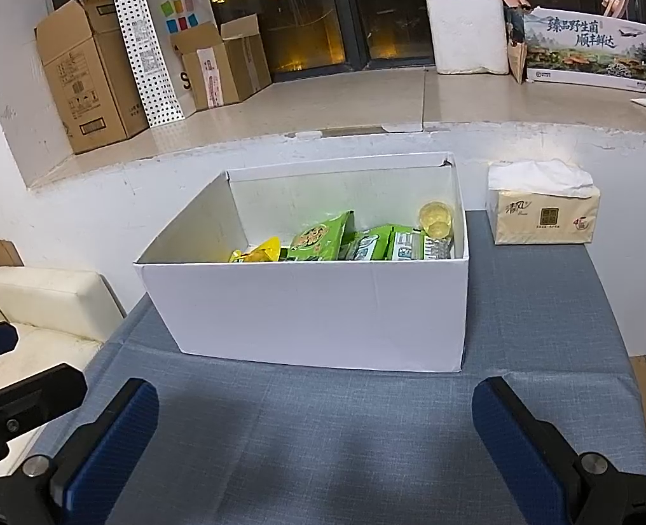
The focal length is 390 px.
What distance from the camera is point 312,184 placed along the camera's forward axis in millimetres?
463

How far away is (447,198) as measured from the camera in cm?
42.9

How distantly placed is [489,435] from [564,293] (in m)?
0.335

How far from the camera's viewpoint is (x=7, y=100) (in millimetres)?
656

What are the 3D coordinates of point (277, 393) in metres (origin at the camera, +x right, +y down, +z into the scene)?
(-0.040, 0.116, 0.331)

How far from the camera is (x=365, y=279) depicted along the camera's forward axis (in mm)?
270

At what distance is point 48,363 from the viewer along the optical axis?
782 mm

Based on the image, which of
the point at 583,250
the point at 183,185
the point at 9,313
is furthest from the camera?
the point at 9,313

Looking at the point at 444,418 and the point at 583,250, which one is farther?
the point at 583,250

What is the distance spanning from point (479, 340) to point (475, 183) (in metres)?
0.253

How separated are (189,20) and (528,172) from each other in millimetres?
902

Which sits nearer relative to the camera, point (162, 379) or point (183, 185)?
point (162, 379)

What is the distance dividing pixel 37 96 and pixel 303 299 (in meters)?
0.959

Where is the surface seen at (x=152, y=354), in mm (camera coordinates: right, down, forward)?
(-188, 102, 395)

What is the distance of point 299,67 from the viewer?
0.999 metres

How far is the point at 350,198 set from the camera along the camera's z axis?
1.513 ft

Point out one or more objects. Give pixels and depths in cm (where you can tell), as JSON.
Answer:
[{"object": "tissue box", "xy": [540, 213], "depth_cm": 40.3}, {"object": "white open box", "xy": [318, 314], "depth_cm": 30.2}, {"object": "round yellow jelly cup", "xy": [435, 219], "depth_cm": 43.8}, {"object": "yellow packet", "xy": [259, 252]}, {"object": "cream sofa", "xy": [20, 300], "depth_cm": 90.6}, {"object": "blue-grey cloth", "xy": [318, 499], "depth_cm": 24.4}]

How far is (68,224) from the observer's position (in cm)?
77.6
